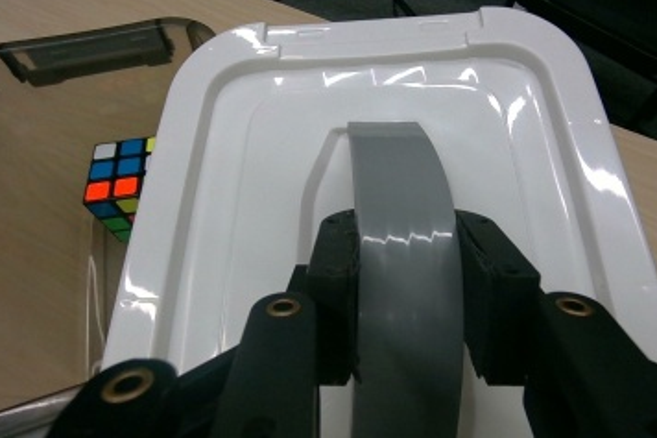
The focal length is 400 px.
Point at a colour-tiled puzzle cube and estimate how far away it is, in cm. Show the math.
Position in the image: (120, 158)
Opposite edges: (103, 224), (126, 140)
Size in the image = √((126 − 103)² + (224 − 140)²) = 87 px
Real size ≈ 6.3 cm
Depth = focal length × real size / size in the image = 400 × 6.3 / 87 = 29.0 cm
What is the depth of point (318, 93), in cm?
20.0
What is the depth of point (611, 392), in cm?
5.1
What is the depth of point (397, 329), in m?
0.084
